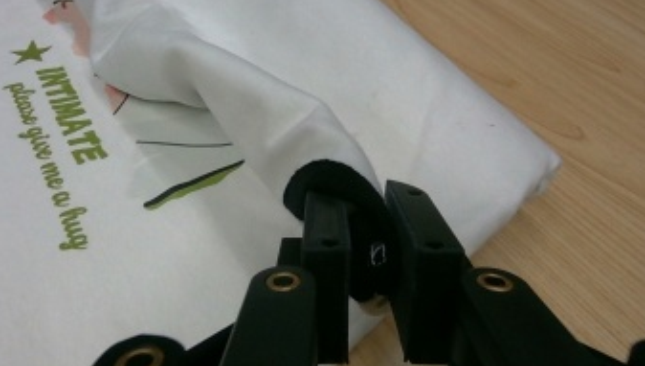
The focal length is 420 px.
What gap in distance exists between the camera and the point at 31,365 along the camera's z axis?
0.397 feet

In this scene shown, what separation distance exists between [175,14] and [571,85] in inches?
7.80

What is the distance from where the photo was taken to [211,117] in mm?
180

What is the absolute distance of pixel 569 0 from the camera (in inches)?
10.47

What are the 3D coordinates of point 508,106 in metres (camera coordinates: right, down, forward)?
(0.091, -0.037, 0.203)

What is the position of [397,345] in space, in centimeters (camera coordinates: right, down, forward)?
(2.4, 5.2, 13.2)

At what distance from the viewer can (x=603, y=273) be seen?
15.2 cm

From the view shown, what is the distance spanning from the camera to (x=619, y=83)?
21.9cm

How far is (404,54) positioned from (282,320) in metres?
0.136

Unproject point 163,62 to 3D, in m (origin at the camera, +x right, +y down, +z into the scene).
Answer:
(-0.061, -0.046, 0.160)

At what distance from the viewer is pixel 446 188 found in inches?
5.37

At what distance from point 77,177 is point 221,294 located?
7.6 centimetres

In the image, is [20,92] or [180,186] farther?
[20,92]

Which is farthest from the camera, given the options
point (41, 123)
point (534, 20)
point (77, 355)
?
point (534, 20)

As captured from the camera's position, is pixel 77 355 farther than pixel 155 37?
No

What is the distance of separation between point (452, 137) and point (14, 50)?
205mm

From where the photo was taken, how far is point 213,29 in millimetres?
182

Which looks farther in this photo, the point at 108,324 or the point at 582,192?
the point at 582,192

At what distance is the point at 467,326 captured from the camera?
6.5 cm

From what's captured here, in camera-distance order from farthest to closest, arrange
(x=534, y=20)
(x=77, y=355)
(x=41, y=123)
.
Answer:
(x=534, y=20) → (x=41, y=123) → (x=77, y=355)

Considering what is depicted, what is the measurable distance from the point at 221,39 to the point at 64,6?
0.106 meters

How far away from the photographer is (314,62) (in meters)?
0.168

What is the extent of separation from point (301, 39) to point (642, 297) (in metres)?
0.162
